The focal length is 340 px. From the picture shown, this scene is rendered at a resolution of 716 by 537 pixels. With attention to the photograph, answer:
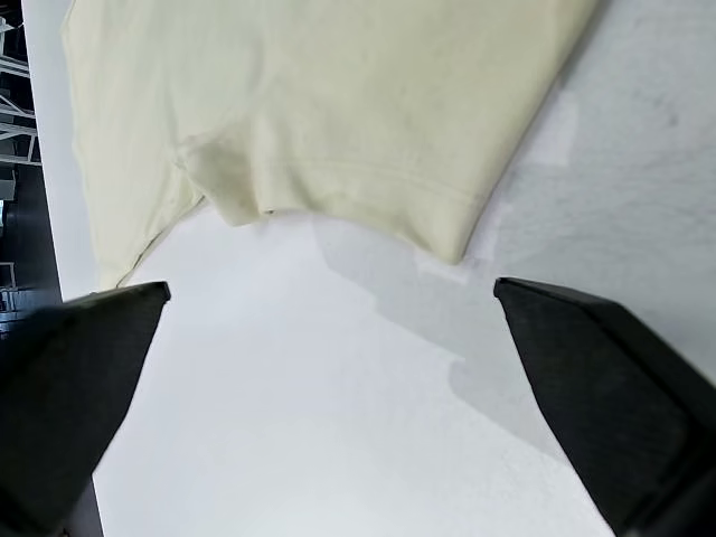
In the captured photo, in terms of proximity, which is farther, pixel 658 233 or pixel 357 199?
pixel 357 199

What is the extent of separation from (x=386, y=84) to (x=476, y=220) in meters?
0.056

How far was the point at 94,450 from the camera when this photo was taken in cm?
6.9

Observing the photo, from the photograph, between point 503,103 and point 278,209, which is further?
point 278,209

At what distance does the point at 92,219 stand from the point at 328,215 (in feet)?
1.133

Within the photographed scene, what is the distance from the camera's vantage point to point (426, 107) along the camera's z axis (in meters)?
0.106

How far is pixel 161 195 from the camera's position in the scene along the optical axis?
24.6 cm

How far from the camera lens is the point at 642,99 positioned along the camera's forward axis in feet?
0.253

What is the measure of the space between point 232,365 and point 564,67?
199mm

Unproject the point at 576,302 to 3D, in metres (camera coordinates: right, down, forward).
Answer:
(0.043, 0.004, 0.065)

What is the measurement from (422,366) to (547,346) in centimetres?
5.3

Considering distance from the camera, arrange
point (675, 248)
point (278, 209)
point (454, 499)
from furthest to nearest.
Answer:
point (278, 209) > point (454, 499) > point (675, 248)

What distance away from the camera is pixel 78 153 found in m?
0.373

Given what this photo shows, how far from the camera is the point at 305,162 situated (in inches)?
5.65

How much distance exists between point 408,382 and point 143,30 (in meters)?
0.317

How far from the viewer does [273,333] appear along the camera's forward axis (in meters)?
0.173

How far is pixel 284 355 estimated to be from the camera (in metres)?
0.168

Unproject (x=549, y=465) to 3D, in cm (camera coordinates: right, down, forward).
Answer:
(5.5, 5.2, 9.6)

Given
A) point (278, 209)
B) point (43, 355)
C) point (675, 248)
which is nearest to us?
point (43, 355)

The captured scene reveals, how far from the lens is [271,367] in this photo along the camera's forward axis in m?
0.176

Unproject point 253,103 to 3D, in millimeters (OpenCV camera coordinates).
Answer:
(-50, -87, 164)

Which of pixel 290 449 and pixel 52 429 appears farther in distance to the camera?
pixel 290 449
